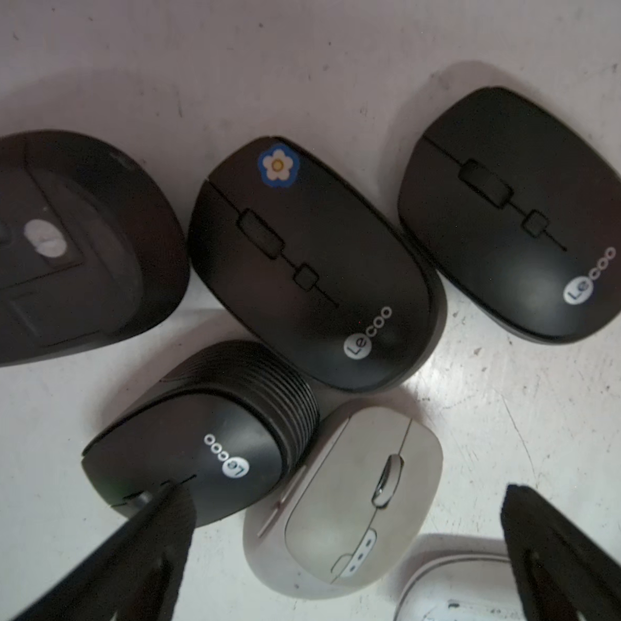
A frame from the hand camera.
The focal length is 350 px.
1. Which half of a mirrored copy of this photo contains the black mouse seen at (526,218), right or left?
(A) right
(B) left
(B) left
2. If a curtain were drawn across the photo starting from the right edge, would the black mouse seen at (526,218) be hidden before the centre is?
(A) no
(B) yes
(B) yes
